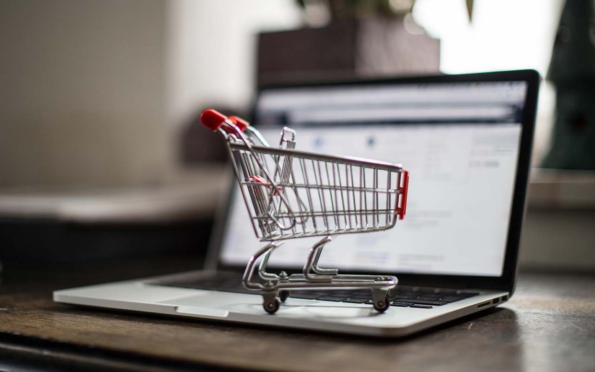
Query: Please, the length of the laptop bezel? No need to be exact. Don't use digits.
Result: Twenty-seven centimetres.
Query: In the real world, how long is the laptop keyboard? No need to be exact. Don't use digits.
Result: Twenty-four centimetres.
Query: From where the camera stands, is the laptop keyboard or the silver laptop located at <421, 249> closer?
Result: The laptop keyboard.
